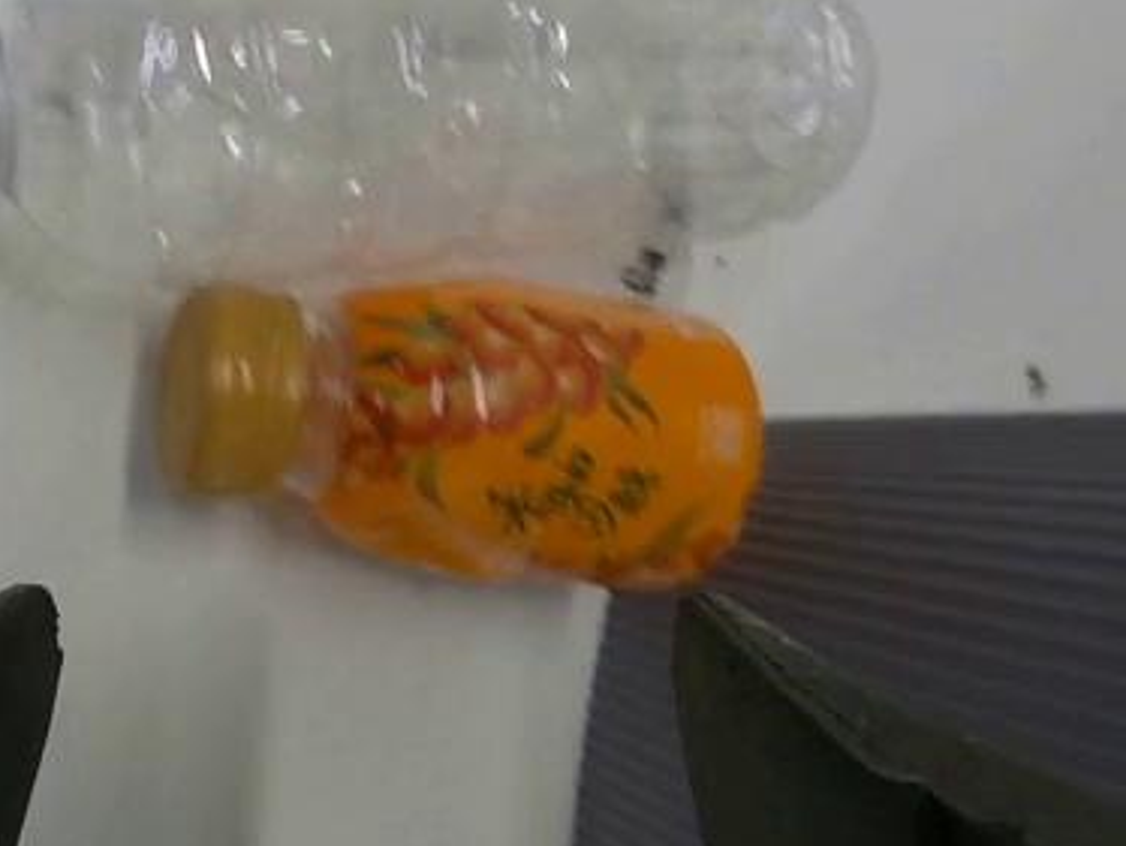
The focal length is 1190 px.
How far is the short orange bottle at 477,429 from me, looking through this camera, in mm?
216 millimeters

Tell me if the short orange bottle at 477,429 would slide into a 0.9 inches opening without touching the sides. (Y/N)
N

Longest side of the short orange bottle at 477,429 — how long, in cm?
12.1 centimeters

